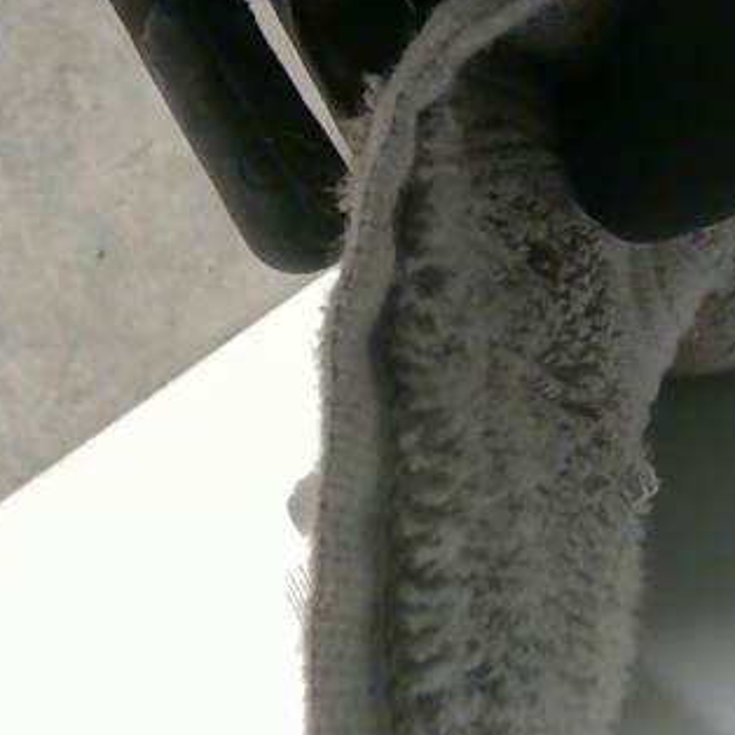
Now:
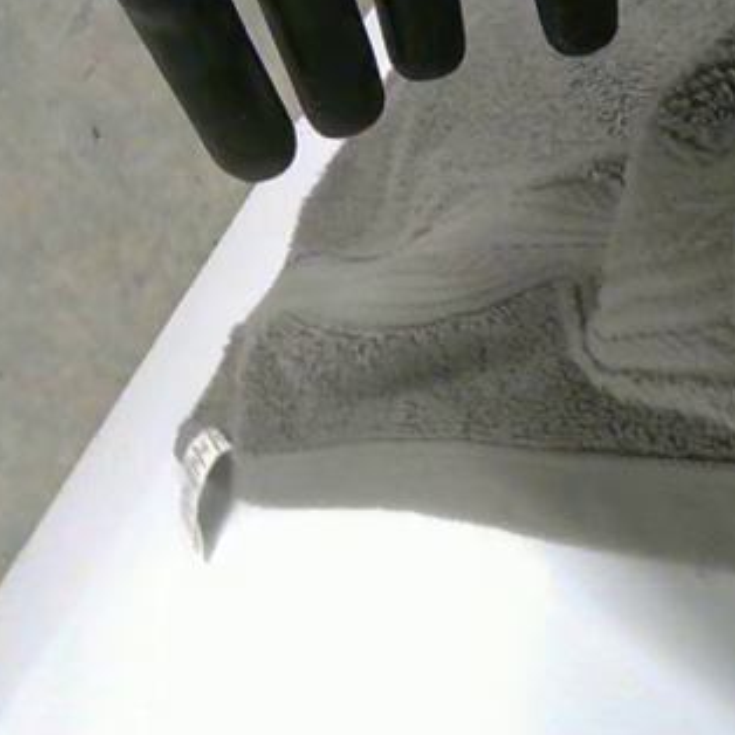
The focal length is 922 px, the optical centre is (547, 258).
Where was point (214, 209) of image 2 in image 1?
[175, 355]
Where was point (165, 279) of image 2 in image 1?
[101, 402]
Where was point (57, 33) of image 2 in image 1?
[107, 161]
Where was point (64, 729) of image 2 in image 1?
out of view
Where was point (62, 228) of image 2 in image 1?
[31, 325]
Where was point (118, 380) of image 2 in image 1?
[15, 479]
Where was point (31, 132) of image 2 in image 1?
[45, 235]
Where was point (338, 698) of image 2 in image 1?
out of view
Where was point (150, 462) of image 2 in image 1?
[5, 586]
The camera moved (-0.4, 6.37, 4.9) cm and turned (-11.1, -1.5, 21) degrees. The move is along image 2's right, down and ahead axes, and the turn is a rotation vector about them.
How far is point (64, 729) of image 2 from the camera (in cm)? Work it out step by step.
Match in image 1: out of view, so can't triangulate
Estimated depth ≈ 39.2 cm
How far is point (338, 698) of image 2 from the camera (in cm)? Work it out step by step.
Match in image 1: out of view, so can't triangulate
Estimated depth ≈ 26.8 cm
